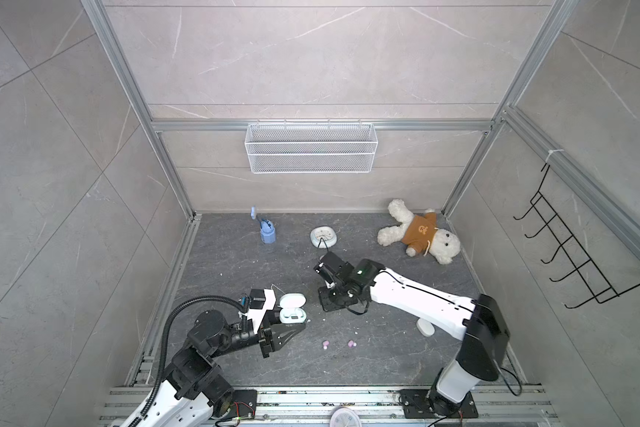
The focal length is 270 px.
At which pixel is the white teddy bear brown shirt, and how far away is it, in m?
(422, 232), 1.057 m
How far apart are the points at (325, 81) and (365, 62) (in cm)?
12.5
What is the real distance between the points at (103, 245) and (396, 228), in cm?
99.4
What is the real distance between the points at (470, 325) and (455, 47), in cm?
78.1
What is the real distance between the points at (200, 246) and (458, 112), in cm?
108.7
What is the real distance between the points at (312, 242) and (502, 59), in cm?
84.1
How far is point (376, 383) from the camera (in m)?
0.79
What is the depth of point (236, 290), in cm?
98.6
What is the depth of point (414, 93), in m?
0.87
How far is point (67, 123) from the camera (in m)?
0.63
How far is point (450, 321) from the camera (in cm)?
46.4
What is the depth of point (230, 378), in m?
0.79
